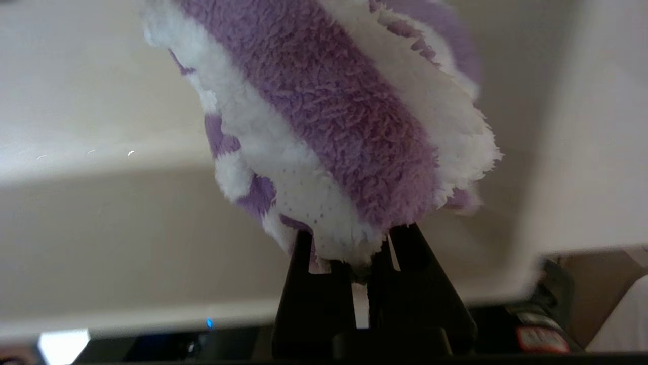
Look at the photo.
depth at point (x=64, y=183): 0.273 m
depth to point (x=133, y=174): 0.268 m
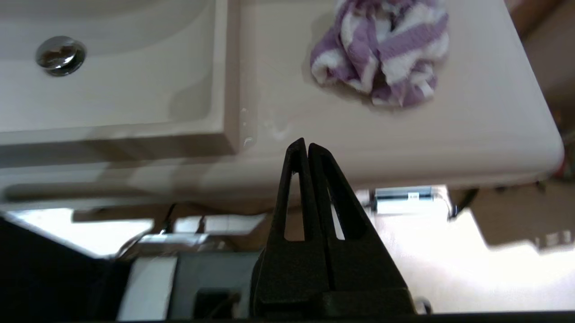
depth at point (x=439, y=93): 0.353 m
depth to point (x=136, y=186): 0.332 m
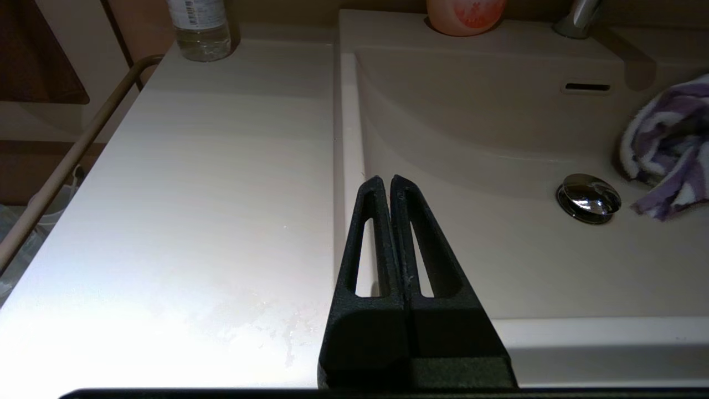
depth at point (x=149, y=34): 0.499 m
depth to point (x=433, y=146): 0.455 m
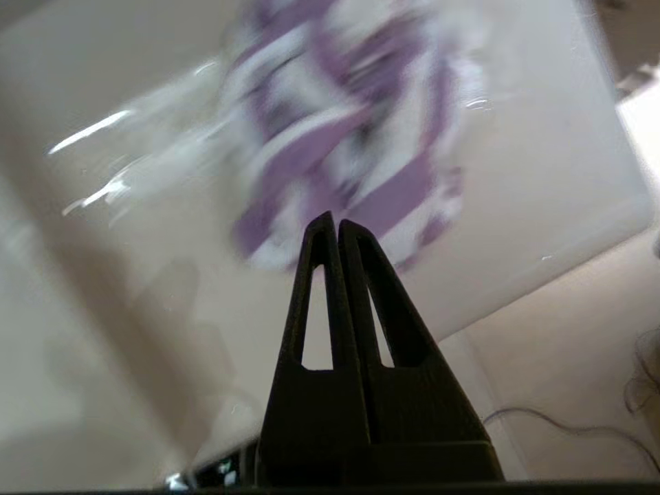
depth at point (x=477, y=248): 0.329 m
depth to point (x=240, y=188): 0.302 m
